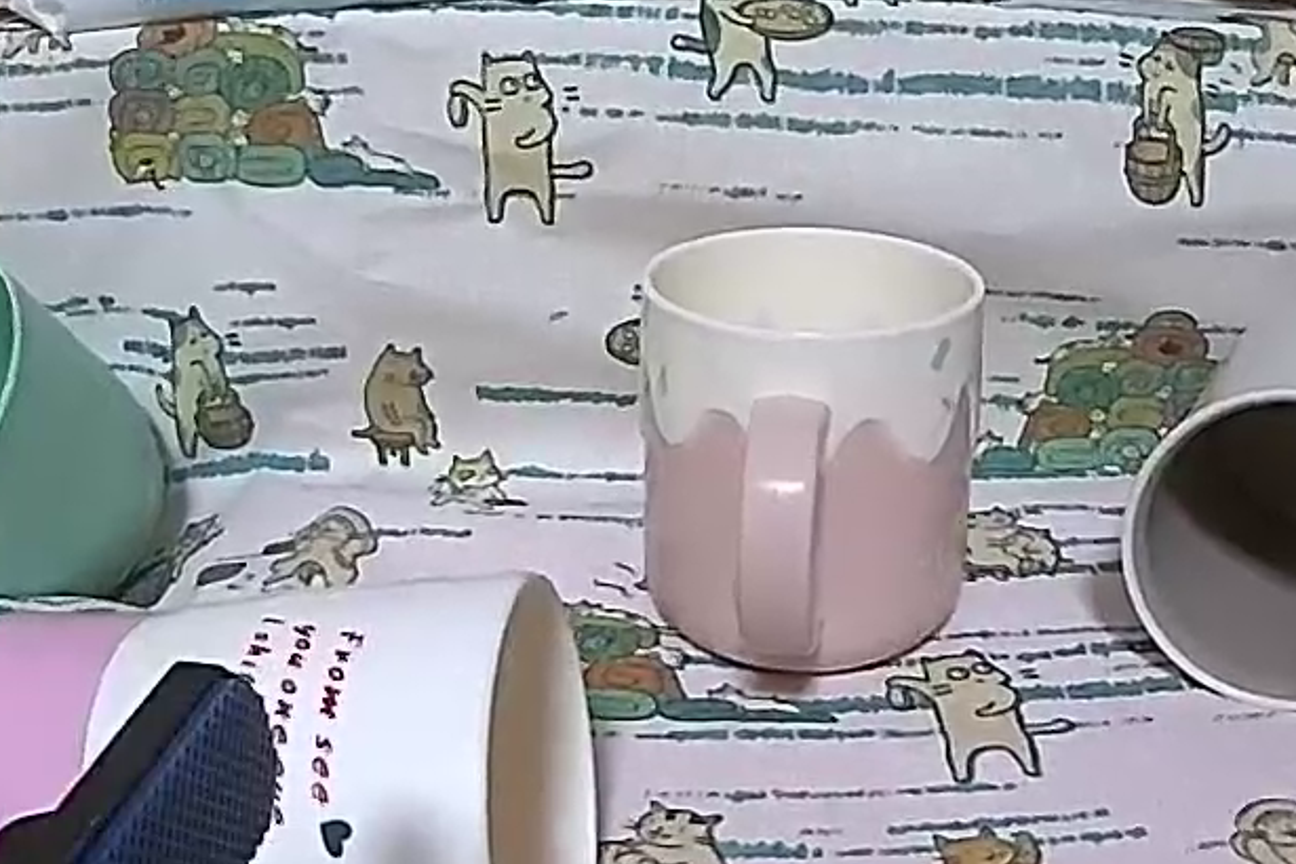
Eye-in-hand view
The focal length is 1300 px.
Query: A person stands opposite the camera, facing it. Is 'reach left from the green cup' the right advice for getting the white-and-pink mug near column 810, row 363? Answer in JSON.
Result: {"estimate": "yes"}
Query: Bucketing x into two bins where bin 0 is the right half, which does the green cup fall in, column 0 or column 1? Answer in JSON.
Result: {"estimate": "column 1"}
